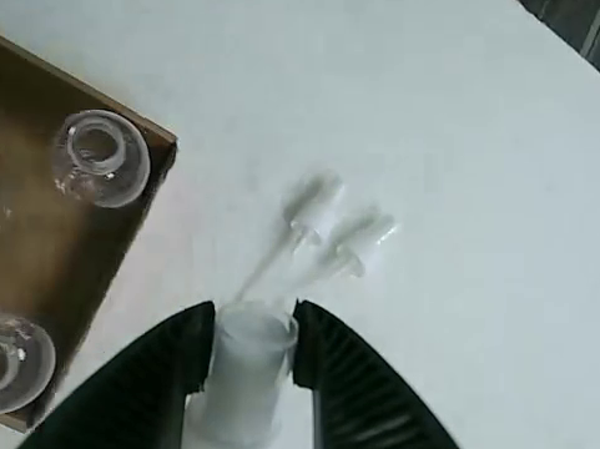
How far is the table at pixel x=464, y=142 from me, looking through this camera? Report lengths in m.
About 0.398m.

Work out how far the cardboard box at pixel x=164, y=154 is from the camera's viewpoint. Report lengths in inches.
It's 11.1in away.

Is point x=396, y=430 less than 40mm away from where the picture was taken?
no

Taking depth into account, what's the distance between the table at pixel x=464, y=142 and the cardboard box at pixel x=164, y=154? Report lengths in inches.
Straight line: 8.5in.

